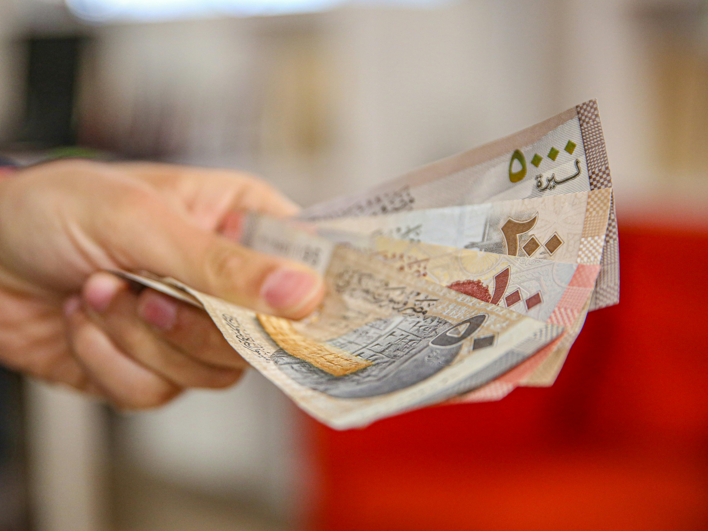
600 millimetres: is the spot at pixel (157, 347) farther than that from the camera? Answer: no
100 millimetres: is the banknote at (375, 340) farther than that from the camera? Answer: yes
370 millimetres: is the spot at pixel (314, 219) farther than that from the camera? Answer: no
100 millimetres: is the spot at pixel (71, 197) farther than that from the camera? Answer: yes
